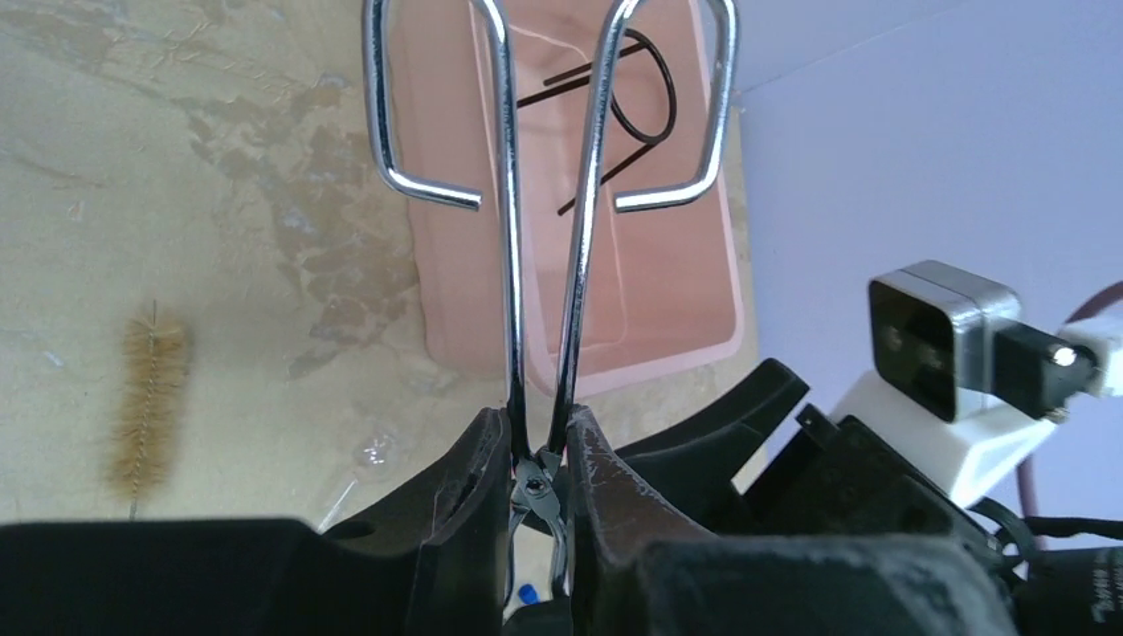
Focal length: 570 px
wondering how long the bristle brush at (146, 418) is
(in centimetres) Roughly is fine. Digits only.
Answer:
10
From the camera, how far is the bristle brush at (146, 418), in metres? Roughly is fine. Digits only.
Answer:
0.29
